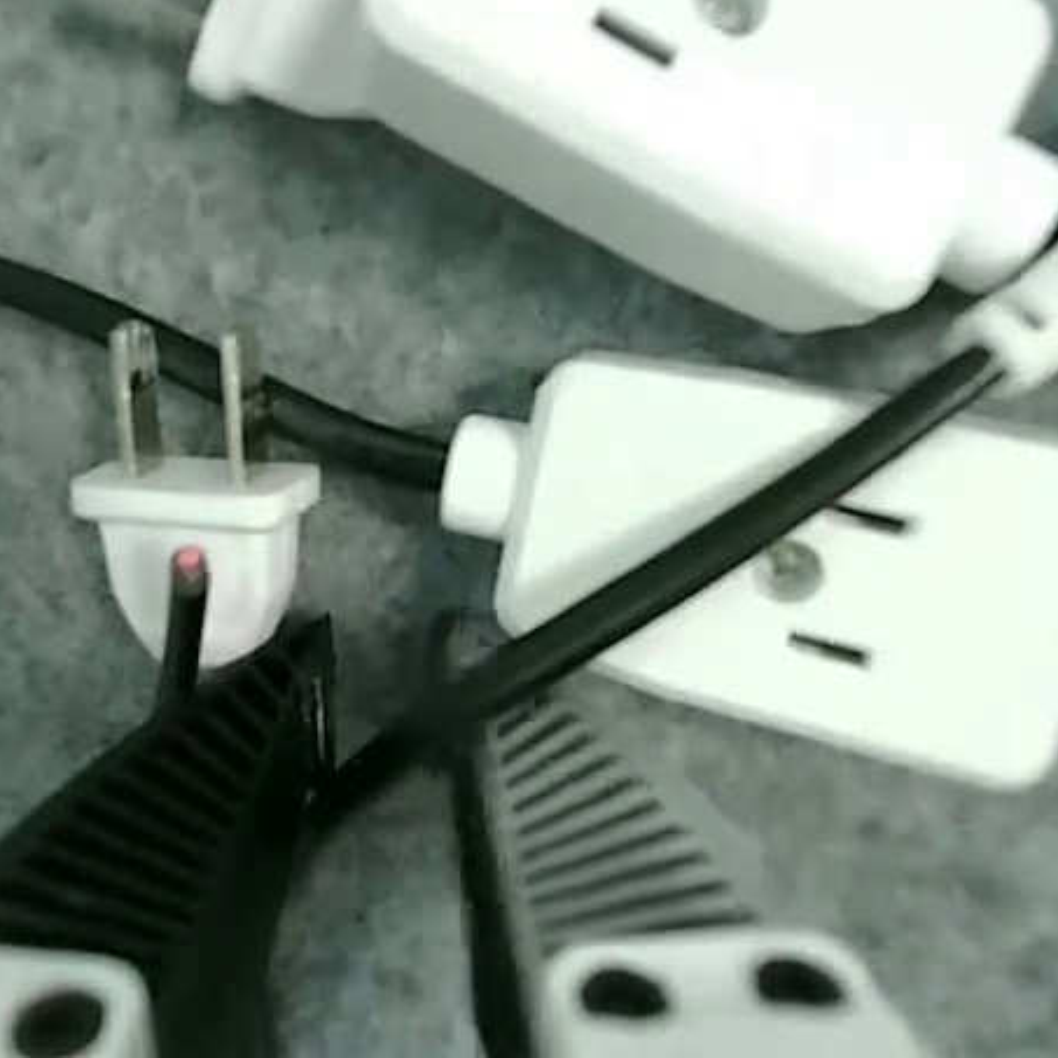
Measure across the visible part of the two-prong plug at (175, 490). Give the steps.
Actual size ≈ 2.2 cm
Opposite edges: (97, 469), (298, 524)
Size in pixels = √((298 − 97)² + (524 − 469)²) = 208 px
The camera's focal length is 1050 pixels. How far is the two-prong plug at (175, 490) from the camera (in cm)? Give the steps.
Depth = focal length × actual size ÷ size in pixels = 1050 × 2.2 ÷ 208 = 11.1 cm
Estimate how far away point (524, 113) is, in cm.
8.0
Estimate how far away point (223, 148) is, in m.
0.11
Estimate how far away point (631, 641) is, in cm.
9.5
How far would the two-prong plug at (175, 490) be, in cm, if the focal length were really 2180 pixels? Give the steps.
Depth = focal length × actual size ÷ size in pixels = 2180 × 2.2 ÷ 208 = 23.1 cm
